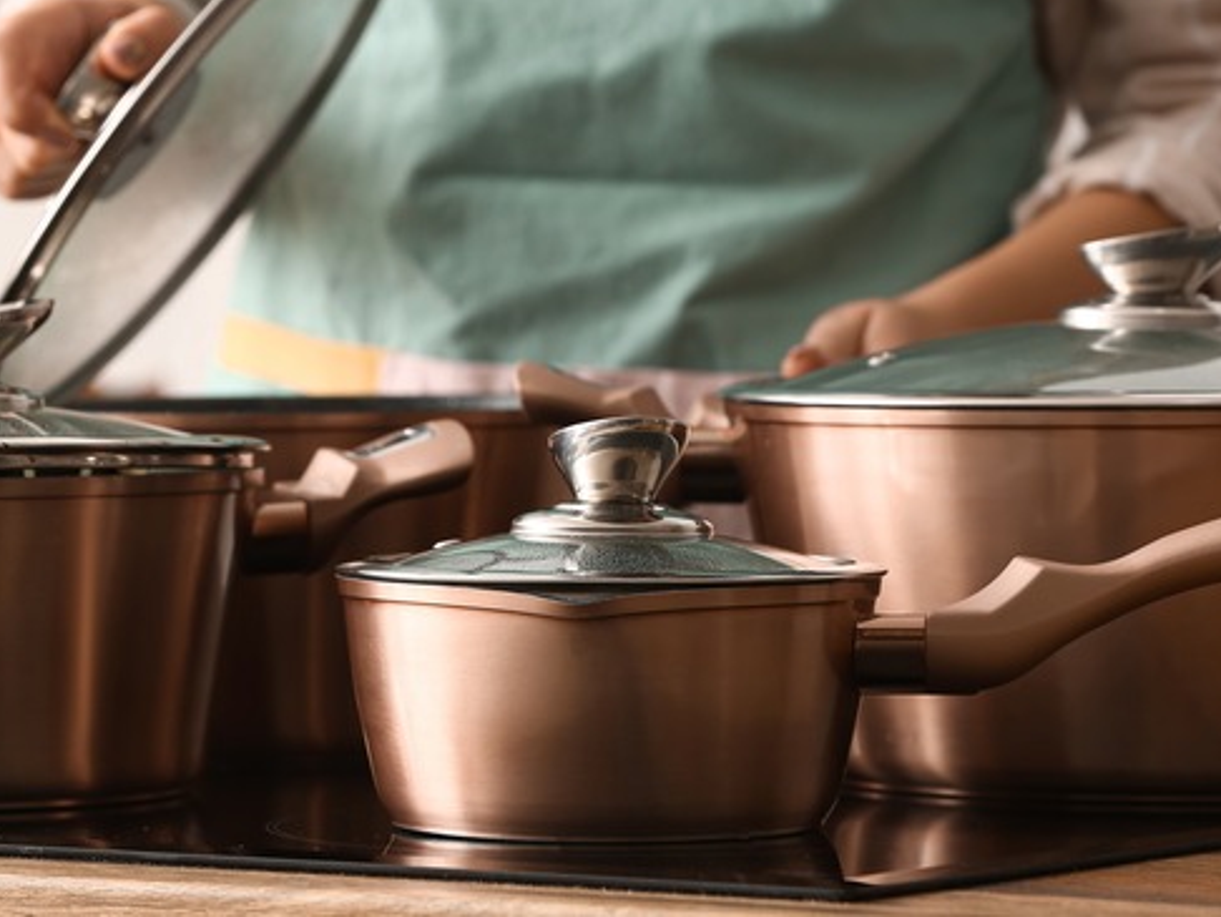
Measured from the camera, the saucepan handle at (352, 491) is 137 cm away.
